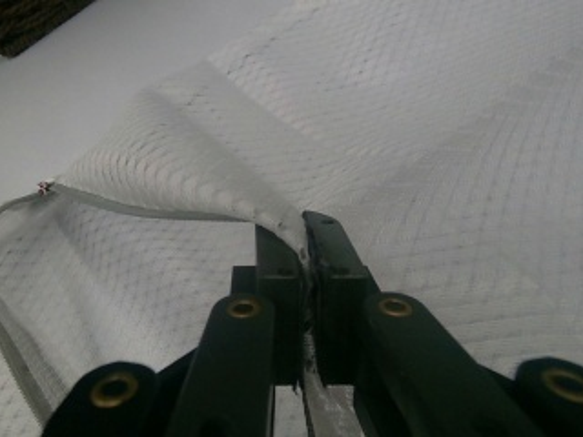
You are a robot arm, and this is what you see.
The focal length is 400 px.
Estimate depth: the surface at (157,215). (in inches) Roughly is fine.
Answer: Looks like 7 inches.
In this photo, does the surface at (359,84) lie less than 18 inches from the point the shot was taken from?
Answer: yes
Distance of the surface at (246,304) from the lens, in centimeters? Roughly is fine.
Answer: Roughly 7 centimeters from the viewpoint.
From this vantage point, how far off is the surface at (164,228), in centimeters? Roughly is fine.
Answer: Approximately 18 centimeters.
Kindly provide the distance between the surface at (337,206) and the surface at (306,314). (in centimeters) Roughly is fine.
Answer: They're about 10 centimeters apart.
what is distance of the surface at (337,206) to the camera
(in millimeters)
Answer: Maybe 184 millimeters.
